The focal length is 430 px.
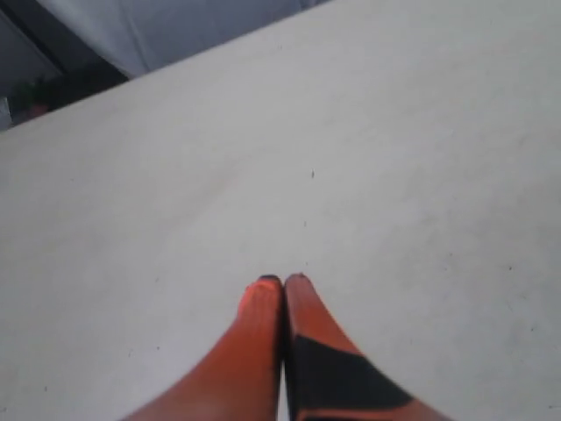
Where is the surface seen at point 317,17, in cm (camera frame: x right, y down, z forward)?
(5.0, -22.4, 56.0)

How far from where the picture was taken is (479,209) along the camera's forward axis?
392 millimetres

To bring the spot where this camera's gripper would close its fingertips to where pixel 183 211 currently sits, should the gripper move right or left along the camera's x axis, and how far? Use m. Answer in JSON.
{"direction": "left", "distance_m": 0.106}

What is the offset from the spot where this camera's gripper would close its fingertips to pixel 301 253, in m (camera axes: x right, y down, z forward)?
(0.020, 0.028, 0.296)

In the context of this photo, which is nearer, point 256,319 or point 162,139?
point 256,319

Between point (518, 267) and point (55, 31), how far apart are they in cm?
96.9

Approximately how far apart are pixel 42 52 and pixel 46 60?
20 millimetres

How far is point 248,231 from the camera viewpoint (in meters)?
0.441

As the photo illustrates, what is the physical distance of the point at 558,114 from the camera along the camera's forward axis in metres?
0.416

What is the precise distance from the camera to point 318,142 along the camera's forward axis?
1.542 ft

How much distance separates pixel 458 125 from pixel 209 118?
0.281 metres

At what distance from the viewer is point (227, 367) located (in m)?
0.073

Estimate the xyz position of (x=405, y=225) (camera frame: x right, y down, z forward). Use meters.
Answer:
(0.118, 0.032, 0.403)

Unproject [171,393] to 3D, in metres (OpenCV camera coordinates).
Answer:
(-0.016, 0.030, 0.065)

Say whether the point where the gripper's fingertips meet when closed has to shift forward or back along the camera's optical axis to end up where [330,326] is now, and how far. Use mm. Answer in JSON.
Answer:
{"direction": "back", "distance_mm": 31}

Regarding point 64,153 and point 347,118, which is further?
point 64,153

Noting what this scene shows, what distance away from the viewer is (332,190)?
17.26 inches

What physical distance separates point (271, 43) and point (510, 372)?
17.36 inches

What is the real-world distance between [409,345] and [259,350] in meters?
0.312

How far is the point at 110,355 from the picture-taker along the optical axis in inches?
16.34

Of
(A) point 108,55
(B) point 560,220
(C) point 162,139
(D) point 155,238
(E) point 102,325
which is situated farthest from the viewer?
(A) point 108,55

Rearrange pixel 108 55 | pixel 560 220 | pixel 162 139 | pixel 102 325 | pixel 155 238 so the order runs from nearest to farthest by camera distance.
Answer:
1. pixel 560 220
2. pixel 102 325
3. pixel 155 238
4. pixel 162 139
5. pixel 108 55

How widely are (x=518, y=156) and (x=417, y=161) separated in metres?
0.089

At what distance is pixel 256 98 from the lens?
0.522 m

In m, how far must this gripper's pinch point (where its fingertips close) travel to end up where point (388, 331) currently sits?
0.274

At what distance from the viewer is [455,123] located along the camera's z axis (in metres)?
0.439

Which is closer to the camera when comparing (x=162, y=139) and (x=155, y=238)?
(x=155, y=238)
